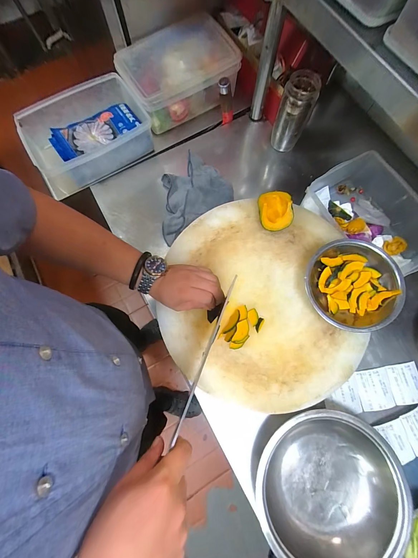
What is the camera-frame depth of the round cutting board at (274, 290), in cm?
45.7
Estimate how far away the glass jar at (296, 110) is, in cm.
58.9
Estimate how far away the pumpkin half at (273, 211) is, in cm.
47.3
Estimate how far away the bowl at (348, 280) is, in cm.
44.6
